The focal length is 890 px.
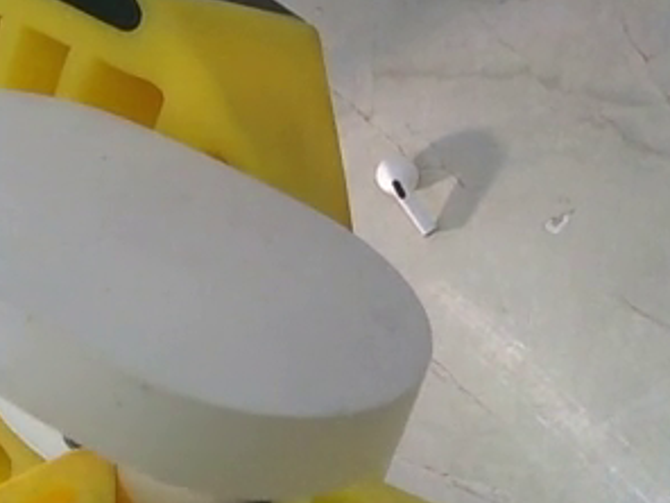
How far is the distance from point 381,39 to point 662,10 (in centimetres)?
10.6

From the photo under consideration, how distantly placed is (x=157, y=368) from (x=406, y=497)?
0.030 meters

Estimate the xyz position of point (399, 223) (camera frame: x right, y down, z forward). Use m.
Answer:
(0.024, -0.012, 0.357)

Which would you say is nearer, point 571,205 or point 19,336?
point 19,336

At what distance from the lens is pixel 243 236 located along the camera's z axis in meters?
0.084

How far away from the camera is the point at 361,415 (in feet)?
0.229

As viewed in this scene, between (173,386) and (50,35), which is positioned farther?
(50,35)

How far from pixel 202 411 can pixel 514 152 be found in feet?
0.909

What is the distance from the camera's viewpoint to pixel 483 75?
0.333m

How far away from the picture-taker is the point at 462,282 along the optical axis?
1.117 feet

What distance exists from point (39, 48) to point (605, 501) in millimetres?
260

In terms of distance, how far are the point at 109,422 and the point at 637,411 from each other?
26.7cm

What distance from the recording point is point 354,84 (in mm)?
369

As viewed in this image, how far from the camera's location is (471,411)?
0.340 meters

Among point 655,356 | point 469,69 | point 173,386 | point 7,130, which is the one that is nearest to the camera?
point 173,386

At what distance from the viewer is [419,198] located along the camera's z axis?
1.150 feet

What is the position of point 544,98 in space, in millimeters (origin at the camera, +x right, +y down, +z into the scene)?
(71, -53, 319)

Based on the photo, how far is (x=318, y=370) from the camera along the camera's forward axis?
7.2 centimetres

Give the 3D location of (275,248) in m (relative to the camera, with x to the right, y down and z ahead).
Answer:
(-0.006, 0.000, 0.085)

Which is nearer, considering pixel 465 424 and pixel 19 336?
pixel 19 336

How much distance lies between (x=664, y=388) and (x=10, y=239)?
0.265 meters

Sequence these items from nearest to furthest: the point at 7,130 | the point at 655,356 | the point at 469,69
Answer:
1. the point at 7,130
2. the point at 655,356
3. the point at 469,69

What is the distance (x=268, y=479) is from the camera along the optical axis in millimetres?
68
